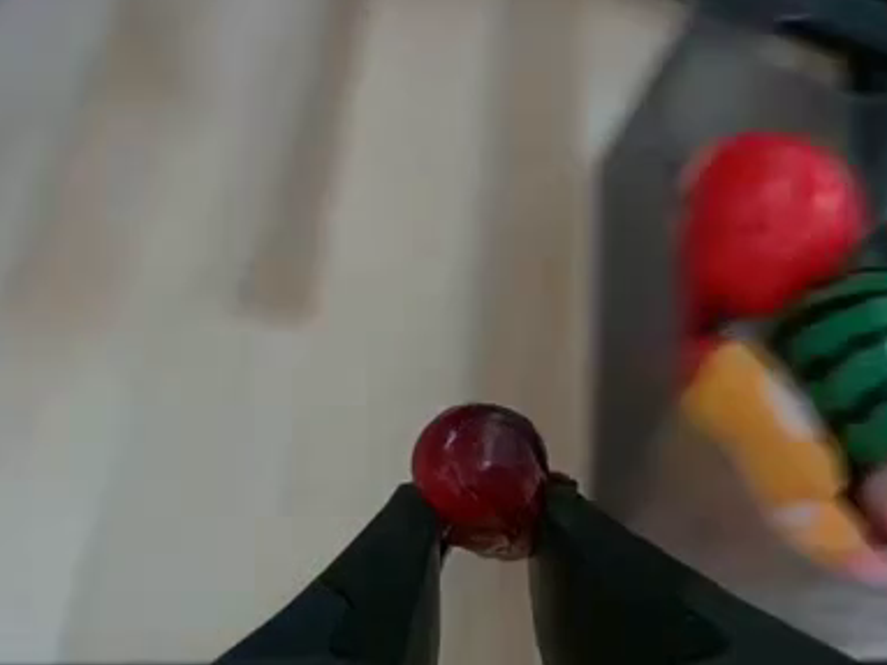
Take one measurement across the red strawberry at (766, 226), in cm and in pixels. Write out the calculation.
Real size ≈ 5.5 cm
Opposite edges: (734, 138), (793, 301)
Size in the image = sqrt((793 - 734)^2 + (301 - 138)^2) = 173 px
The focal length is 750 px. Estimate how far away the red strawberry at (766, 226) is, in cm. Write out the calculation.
Distance = focal length * real size / size in the image = 750 * 5.5 / 173 = 23.8 cm
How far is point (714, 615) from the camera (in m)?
0.07
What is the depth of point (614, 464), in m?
0.23
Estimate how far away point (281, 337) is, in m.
0.22
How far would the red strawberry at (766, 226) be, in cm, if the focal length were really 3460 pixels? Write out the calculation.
Distance = focal length * real size / size in the image = 3460 * 5.5 / 173 = 110.0 cm
